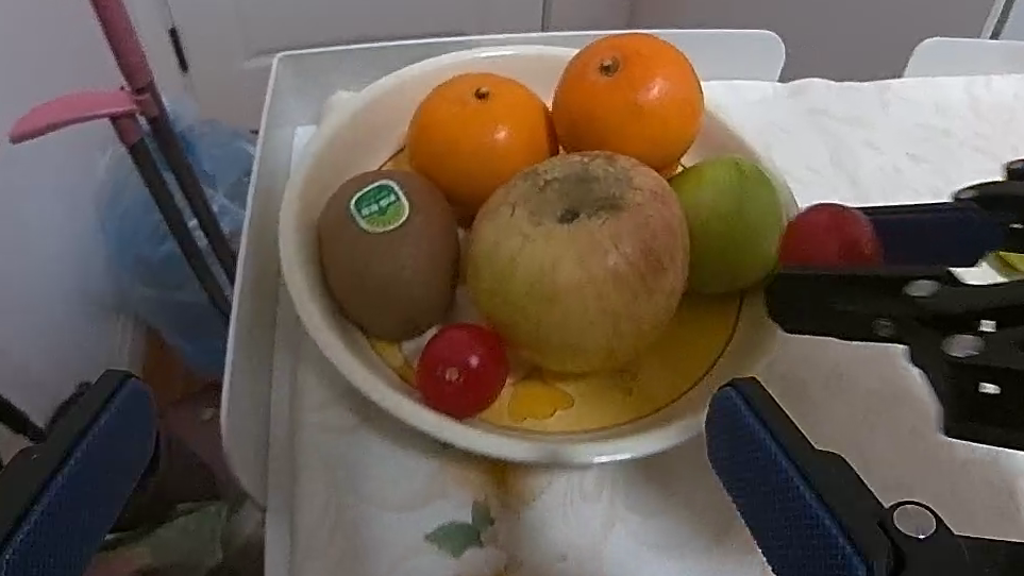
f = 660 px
Operator: As the camera sees it, on which side, left or right, is the red fruit @ (827, 235) free to be touched without a sideways swipe also catching the big apple @ (577, 265)?
Robot: right
Operator: To turn away from the bowl @ (312, 275), should the wrist camera pan left or right?
Robot: right
Operator: If the kiwi @ (386, 251) slid into the red fruit @ (827, 235), which way would the red fruit @ (827, 235) get knocked from the camera's view, left or right?
Robot: right
